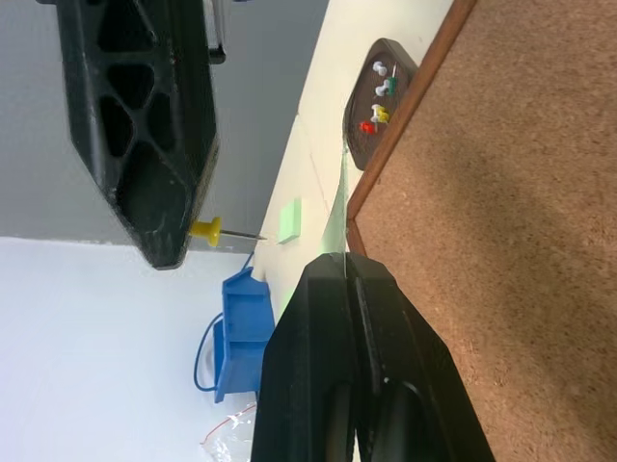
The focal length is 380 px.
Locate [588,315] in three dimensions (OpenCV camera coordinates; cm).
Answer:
(9.9, 2.9, 13.3)

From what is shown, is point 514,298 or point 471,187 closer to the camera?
point 514,298

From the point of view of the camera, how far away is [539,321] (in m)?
0.15

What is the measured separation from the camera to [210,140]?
0.08 metres

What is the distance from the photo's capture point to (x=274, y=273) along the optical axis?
0.64 m

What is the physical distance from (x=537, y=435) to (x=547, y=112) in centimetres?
13.0

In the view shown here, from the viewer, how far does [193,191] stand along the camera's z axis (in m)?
0.08

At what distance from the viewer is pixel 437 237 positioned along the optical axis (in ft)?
0.71

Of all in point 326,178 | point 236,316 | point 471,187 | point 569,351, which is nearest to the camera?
point 569,351

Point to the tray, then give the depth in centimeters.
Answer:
[359, 152], 32.7 centimeters

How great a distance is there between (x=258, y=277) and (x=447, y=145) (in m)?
0.57

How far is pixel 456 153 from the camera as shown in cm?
20.7

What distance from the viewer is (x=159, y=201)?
0.265 ft

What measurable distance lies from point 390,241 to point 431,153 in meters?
0.07

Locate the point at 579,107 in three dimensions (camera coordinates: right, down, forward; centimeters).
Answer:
(10.3, -4.8, 14.3)

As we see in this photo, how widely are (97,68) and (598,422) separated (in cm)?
17.6

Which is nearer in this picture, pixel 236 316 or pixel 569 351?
pixel 569 351

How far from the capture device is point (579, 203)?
0.14 m
